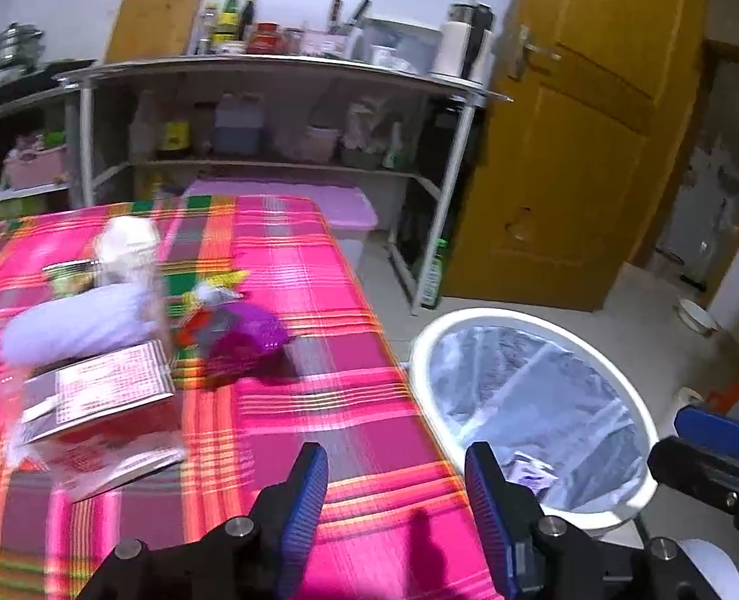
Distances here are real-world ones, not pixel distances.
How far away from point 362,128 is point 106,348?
1145 millimetres

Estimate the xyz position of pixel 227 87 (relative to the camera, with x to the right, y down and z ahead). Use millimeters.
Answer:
(-468, -704, 1069)

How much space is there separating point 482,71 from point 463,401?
2.754 feet

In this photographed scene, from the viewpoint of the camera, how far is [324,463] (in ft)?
0.368

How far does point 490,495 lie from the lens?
83 mm

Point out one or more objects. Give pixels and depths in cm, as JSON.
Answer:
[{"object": "yellow wrapper", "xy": [221, 282], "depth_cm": 24.0}, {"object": "red-and-white carton", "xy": [95, 408], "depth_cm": 12.2}, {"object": "purple wrapper", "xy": [243, 339], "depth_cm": 18.8}, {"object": "upright pale bag", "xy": [130, 263], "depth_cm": 16.9}, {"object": "table", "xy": [341, 415], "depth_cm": 20.8}, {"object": "trash bin", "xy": [637, 415], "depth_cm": 29.6}]

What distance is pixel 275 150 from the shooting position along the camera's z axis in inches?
46.00

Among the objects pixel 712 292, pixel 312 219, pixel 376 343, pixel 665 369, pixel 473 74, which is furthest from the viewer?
pixel 712 292

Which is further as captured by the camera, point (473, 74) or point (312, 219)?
point (473, 74)

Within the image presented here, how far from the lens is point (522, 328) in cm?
38.7

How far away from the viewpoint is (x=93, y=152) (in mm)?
810

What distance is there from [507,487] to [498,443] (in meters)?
0.361

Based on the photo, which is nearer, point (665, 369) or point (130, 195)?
point (130, 195)

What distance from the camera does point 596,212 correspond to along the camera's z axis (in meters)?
1.263

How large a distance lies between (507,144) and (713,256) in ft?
9.657

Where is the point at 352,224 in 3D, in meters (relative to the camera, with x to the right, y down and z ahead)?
(-0.045, -0.191, 0.971)

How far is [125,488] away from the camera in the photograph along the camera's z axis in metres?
0.142

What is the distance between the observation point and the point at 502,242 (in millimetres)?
1282
